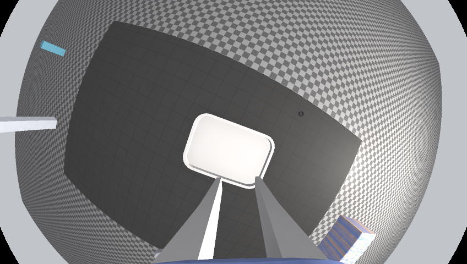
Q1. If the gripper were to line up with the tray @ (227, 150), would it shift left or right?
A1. left

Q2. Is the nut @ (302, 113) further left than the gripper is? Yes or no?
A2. no

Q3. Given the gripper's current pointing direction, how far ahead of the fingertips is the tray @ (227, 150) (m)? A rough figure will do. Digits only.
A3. 0.22

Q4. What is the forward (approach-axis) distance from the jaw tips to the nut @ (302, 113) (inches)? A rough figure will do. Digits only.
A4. 9

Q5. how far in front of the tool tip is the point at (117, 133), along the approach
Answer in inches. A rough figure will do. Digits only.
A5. 8

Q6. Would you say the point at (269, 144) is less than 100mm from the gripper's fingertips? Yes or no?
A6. no

